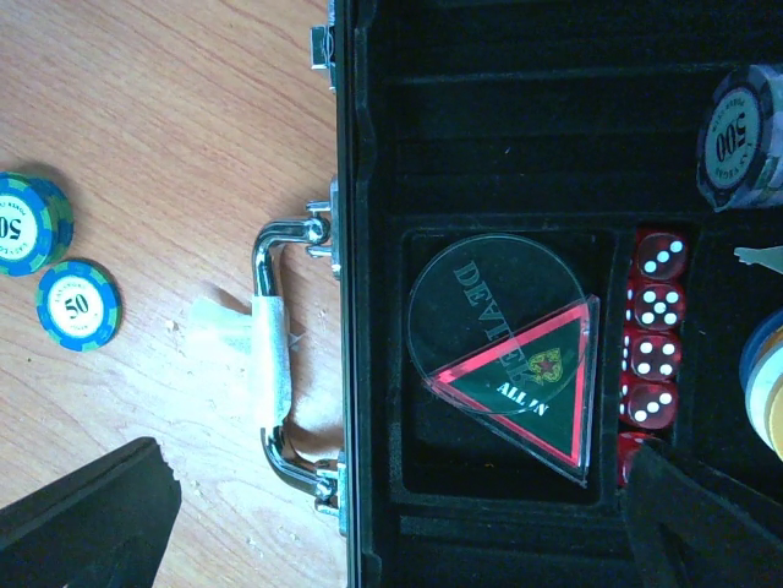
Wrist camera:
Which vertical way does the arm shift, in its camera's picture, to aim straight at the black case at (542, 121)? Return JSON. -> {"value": "up"}
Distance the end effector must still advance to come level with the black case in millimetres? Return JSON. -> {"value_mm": 101}
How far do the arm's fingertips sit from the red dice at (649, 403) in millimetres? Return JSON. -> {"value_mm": 104}
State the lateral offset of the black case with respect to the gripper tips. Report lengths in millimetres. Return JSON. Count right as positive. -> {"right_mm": 48}
